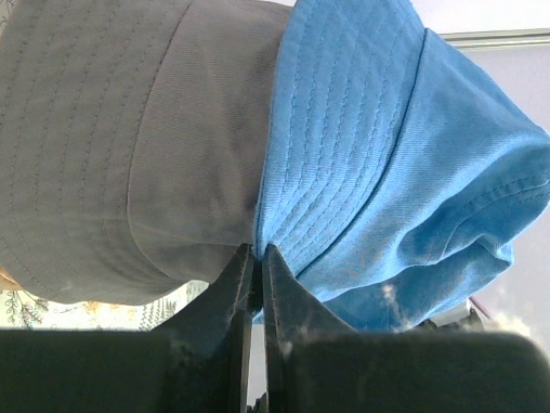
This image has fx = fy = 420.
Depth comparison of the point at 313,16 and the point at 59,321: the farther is the point at 59,321.
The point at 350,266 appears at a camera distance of seven inches.
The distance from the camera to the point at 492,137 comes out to seven inches.
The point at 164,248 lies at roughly six inches from the camera.
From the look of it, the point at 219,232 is six inches from the camera.
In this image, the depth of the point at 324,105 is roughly six inches.
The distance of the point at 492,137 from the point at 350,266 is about three inches.
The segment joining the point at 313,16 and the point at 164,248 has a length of four inches.
